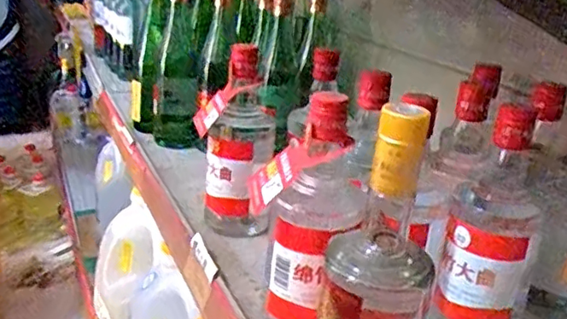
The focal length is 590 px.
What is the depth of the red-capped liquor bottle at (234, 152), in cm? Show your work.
Edge pixels: (232, 45), (253, 236)
Physical size ≈ 22.0 cm
Size in the image = √((253 - 232)² + (236 - 45)²) = 192 px
Depth = focal length · physical size / size in the image = 590 · 22.0 / 192 = 67.6 cm
